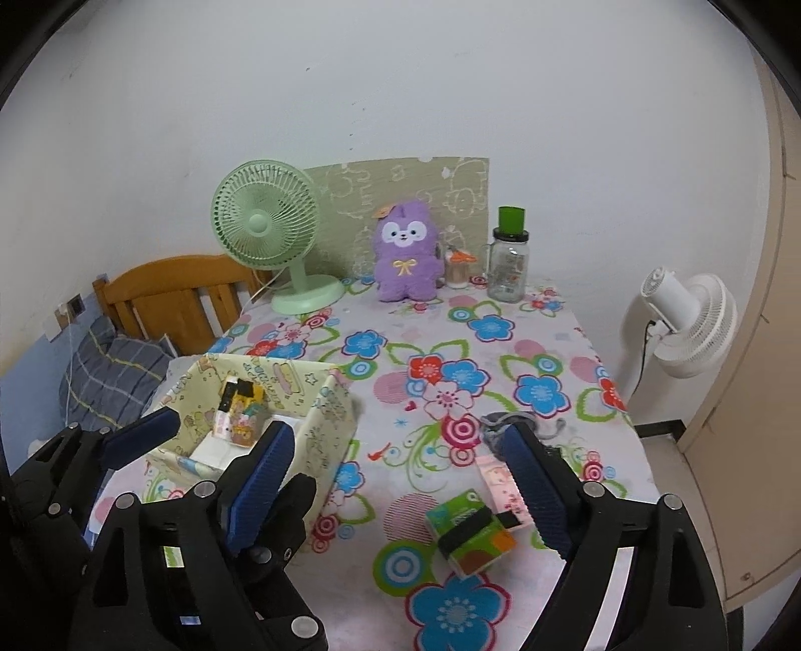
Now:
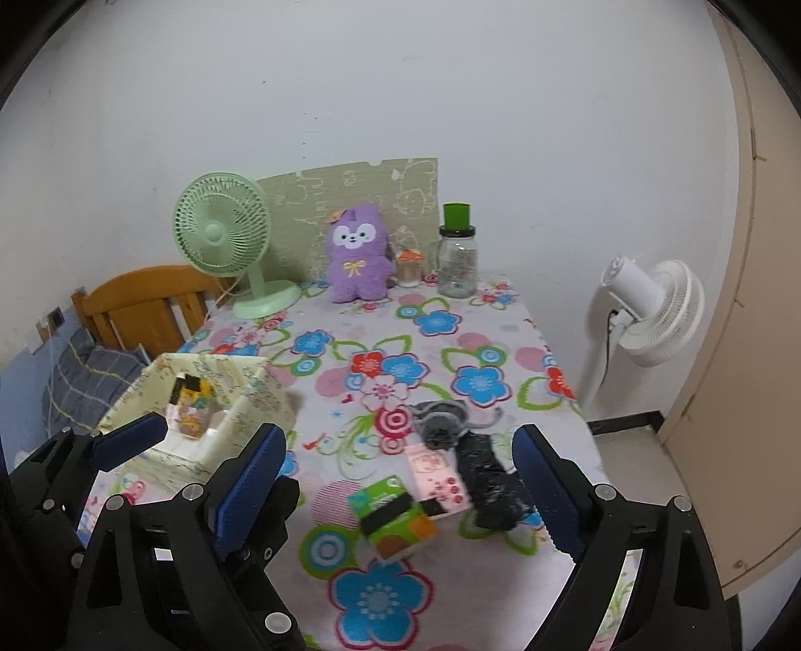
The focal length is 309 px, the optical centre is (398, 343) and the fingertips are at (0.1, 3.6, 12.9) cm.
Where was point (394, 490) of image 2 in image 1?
[474, 504]
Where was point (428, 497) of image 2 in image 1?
[504, 509]
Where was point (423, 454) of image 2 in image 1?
[495, 466]
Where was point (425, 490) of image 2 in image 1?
[501, 502]
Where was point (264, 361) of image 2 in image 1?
[331, 368]
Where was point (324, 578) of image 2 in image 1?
[401, 595]
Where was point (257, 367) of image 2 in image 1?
[323, 374]
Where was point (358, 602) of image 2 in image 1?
[437, 617]
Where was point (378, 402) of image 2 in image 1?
[443, 410]
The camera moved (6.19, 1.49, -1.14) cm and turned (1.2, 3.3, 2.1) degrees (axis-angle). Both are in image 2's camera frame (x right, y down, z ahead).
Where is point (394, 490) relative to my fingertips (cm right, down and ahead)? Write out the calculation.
Same point in image 1: (474, 504)
Lens distortion: too large to triangulate
Depth by eye ≈ 25.4 cm
Right of the camera ≈ -0.3 cm
Down from the camera ≈ 13.2 cm
From the fingertips = (right, down, depth) - fingertips = (-0.3, 13.2, 25.4) - (0.1, 3.6, 12.9) = (-0.4, 9.6, 12.5) cm
Is that point where the fingertips would close? no
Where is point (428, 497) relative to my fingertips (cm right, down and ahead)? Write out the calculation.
Same point in image 1: (504, 509)
Lens distortion: too large to triangulate
Depth by eye ≈ 25.9 cm
Right of the camera ≈ 2.8 cm
Down from the camera ≈ 14.2 cm
From the fingertips = (right, down, depth) - fingertips = (2.8, 14.2, 25.9) - (0.1, 3.6, 12.9) = (2.7, 10.6, 13.0) cm
Is that point where the fingertips would close? no
